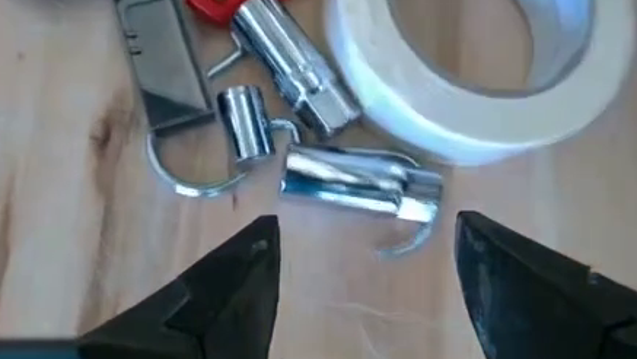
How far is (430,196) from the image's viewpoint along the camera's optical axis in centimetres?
17.2

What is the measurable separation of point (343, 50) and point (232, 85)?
0.155 feet

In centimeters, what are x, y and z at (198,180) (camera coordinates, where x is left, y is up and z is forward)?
(4.4, 0.0, 17.5)

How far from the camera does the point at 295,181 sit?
0.545 ft

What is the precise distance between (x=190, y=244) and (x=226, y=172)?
0.095ft

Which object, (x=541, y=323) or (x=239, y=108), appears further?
(x=239, y=108)

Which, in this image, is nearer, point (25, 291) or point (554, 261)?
point (554, 261)

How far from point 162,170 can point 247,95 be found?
0.134 feet

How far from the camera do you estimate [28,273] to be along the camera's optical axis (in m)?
0.161

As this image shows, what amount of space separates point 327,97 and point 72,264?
106 mm

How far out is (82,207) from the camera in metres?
0.167

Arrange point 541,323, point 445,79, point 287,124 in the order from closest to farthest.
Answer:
point 541,323
point 445,79
point 287,124

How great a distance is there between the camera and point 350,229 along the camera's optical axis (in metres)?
0.181

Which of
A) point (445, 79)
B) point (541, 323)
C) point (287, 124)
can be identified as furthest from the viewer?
point (287, 124)

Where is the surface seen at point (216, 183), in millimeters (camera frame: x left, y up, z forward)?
(37, -1, 175)

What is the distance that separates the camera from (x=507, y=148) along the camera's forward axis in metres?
0.158

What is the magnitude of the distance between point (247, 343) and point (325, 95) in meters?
0.108

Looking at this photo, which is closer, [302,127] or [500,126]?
[500,126]

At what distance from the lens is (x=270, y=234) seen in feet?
0.305

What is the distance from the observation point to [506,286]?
0.084m

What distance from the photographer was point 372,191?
0.549 ft

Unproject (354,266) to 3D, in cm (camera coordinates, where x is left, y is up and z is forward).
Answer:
(-1.4, -3.2, 17.9)

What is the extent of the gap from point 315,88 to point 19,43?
111mm
